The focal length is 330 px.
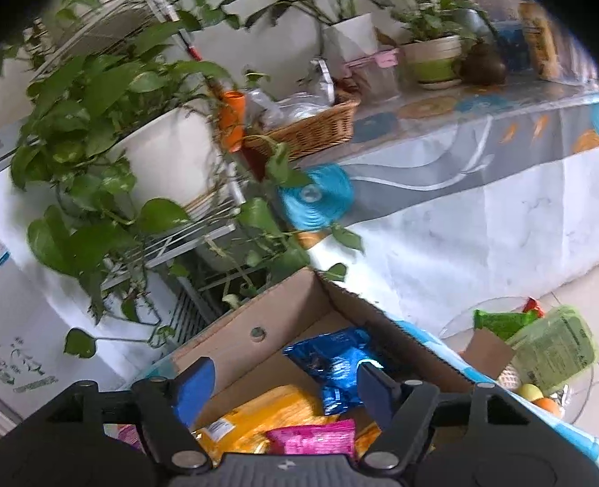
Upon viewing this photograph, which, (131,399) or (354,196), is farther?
(354,196)

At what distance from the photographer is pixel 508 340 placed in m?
0.43

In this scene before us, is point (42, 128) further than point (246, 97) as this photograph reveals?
No

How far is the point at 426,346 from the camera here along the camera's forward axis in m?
0.24

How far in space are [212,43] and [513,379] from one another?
0.85 meters

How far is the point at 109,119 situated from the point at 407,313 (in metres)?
0.55

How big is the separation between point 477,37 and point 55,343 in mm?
959

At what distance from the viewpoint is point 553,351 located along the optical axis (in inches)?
14.36

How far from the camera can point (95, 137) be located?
0.32m

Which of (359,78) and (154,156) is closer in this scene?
(154,156)

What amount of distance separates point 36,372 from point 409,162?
0.74 meters

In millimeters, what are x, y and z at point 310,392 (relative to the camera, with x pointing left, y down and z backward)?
(-10, 133, -278)

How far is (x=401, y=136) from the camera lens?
0.45 m

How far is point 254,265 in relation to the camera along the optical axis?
1.441ft

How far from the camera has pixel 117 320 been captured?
0.51m

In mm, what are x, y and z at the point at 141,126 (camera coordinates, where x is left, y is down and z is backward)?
(203, -158, -383)

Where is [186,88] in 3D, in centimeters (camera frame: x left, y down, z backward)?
(15.9, -22.6, -42.4)

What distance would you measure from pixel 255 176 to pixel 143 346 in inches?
14.37

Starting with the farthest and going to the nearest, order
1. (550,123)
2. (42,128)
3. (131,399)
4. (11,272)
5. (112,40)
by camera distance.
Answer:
(112,40) > (550,123) > (11,272) > (42,128) > (131,399)

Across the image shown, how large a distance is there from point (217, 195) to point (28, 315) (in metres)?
0.36

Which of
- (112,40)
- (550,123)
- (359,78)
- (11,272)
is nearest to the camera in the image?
(11,272)

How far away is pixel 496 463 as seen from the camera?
4.4cm

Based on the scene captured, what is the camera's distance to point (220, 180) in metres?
0.45
